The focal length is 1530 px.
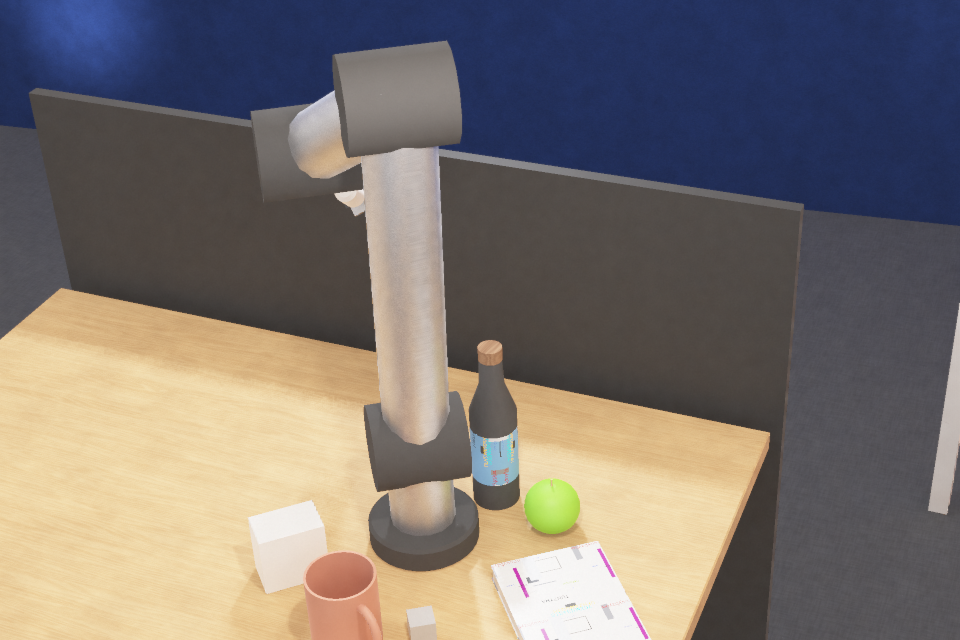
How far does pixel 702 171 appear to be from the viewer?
4.243 metres

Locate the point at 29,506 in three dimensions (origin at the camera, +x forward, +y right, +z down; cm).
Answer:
(199.9, -58.7, 24.3)

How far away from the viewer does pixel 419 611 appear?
69.41 inches

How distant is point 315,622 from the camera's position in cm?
171.9

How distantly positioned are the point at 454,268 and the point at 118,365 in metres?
0.524

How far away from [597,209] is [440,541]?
1.616 ft

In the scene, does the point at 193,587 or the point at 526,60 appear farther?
the point at 526,60

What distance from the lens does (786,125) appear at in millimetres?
4096

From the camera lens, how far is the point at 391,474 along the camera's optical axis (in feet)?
5.866

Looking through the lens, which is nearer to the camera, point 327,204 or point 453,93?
point 453,93

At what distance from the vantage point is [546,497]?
73.88 inches

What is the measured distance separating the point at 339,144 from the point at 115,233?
0.919 m

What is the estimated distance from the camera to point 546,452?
6.720 feet

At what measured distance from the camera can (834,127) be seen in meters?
4.059

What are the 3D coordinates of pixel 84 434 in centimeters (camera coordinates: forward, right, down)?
(212.5, -54.8, 15.9)

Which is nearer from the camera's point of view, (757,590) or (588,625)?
(588,625)

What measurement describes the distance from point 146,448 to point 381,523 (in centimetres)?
39.9

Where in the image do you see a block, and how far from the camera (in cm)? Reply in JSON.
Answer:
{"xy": [421, 623], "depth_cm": 174.7}
